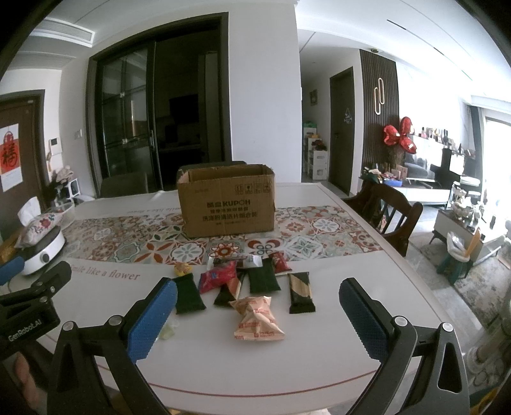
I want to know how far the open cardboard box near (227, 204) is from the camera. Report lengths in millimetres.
Its depth is about 461 millimetres.
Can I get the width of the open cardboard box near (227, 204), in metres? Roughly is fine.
My estimate is 0.23 metres.
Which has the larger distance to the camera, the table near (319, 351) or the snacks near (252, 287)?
It would be the snacks.
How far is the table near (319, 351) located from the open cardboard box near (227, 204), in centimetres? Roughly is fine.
The distance is about 36 centimetres.
